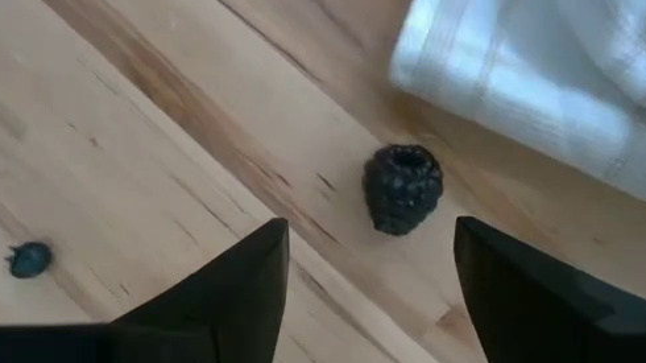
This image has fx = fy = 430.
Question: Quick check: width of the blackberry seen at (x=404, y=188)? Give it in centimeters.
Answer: 2.1

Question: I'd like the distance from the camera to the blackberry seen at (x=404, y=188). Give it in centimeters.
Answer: 11.4

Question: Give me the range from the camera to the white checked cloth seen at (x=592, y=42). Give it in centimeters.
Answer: 10.1

